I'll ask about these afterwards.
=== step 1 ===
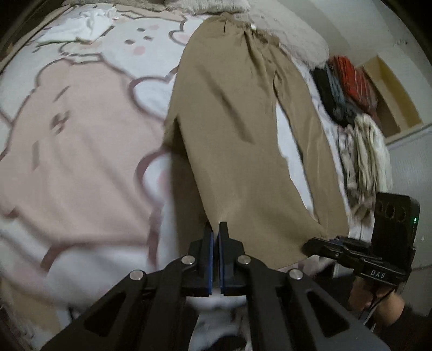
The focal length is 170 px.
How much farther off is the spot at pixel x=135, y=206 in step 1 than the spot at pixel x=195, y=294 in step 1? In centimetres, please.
10.8 centimetres
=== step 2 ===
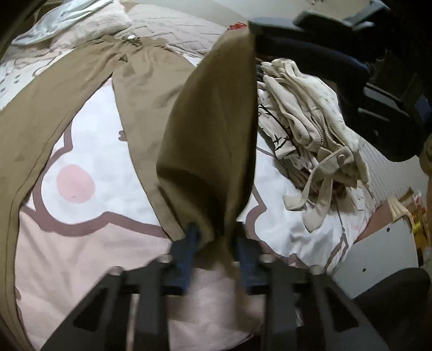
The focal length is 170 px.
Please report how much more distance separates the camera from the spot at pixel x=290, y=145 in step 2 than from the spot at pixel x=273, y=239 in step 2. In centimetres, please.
8.5 centimetres
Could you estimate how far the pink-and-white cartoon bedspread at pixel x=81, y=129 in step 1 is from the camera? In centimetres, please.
17.6 centimetres
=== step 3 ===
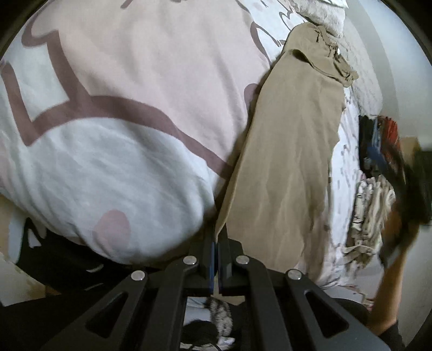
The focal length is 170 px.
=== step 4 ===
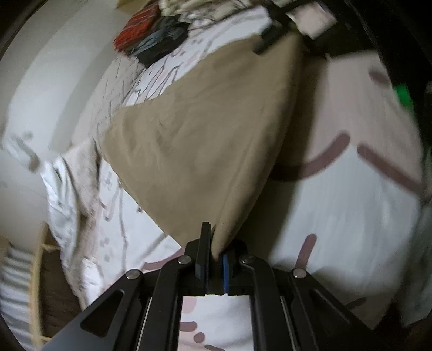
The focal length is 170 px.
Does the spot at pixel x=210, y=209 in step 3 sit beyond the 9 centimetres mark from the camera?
Yes
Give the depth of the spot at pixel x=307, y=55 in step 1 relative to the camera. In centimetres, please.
55.7 centimetres
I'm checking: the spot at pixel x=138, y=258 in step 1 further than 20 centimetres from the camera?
No
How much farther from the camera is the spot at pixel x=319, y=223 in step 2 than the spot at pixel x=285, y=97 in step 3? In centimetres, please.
5.0 centimetres
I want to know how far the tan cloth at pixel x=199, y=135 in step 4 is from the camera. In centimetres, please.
17.5 centimetres
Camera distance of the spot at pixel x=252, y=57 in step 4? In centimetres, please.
14.5 centimetres
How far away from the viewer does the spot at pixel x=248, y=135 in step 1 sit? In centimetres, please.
27.7 centimetres
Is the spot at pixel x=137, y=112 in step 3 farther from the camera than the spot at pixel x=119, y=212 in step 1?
No
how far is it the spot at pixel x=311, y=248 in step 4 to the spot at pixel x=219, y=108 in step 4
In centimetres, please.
15.6 centimetres
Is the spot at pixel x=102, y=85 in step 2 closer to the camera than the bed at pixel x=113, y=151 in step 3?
No
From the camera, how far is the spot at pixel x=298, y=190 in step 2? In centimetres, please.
27.5 centimetres
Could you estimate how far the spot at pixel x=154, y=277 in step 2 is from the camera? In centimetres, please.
6.6 centimetres
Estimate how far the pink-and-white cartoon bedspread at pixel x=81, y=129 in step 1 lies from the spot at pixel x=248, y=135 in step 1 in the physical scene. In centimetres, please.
27.5 centimetres
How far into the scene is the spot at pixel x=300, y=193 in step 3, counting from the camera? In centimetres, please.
20.4 centimetres
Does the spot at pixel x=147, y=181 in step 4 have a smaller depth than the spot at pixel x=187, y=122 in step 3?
No
